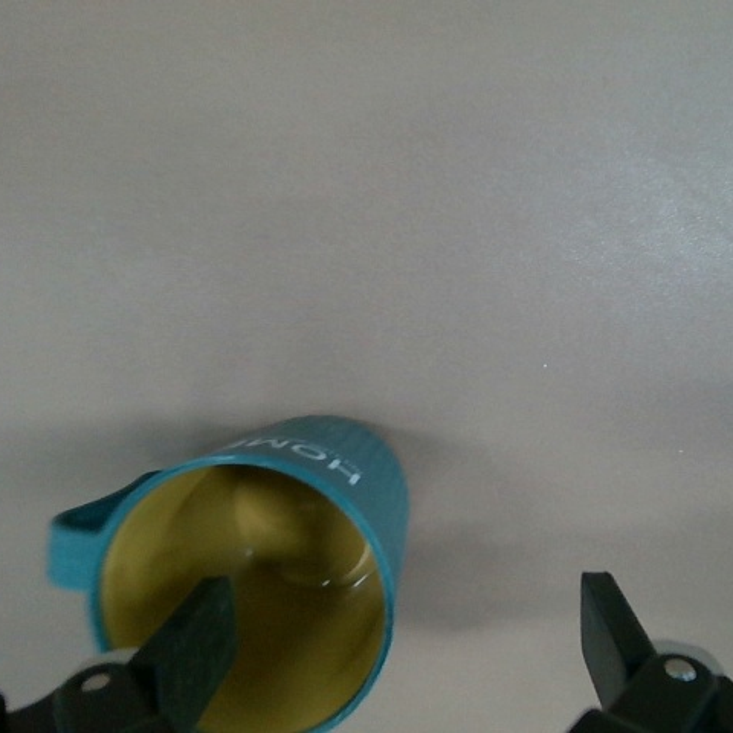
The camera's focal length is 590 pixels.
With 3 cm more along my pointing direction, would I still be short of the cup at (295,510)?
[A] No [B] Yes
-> B
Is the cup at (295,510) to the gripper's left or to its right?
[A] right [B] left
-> B
